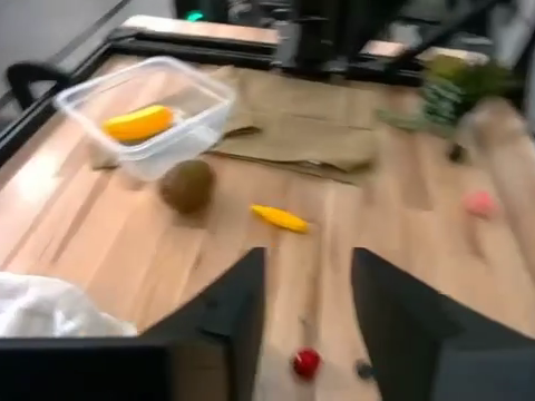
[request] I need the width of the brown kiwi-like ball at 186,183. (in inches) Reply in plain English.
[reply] The breadth of the brown kiwi-like ball at 186,183 is about 2.4 in.
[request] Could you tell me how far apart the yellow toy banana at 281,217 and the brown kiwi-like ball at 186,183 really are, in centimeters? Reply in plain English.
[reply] As the crow flies, the yellow toy banana at 281,217 to the brown kiwi-like ball at 186,183 is 11.0 cm.
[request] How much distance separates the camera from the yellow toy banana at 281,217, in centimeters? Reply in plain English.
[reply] In this image, the depth of the yellow toy banana at 281,217 is roughly 40.3 cm.
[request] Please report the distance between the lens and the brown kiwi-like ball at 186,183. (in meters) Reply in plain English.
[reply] In this image, the depth of the brown kiwi-like ball at 186,183 is roughly 0.391 m.
